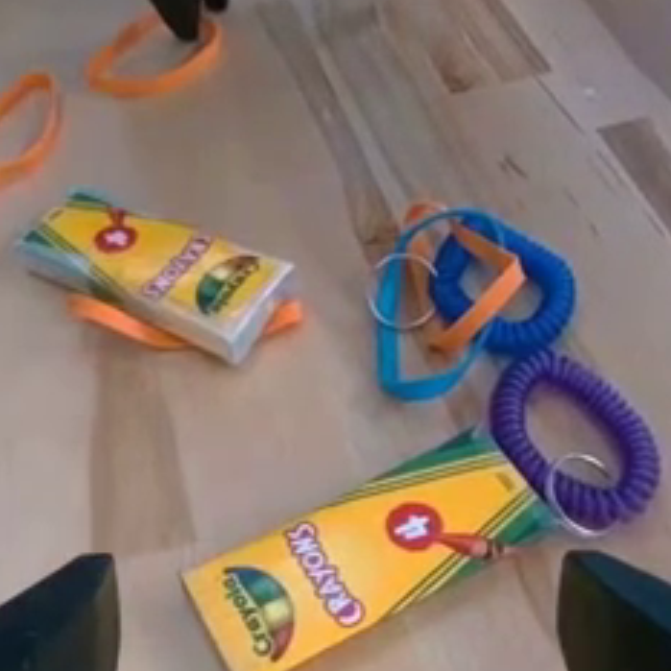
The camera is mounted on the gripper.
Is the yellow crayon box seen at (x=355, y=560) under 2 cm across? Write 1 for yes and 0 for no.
0
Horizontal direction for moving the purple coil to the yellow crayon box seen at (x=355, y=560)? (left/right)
left
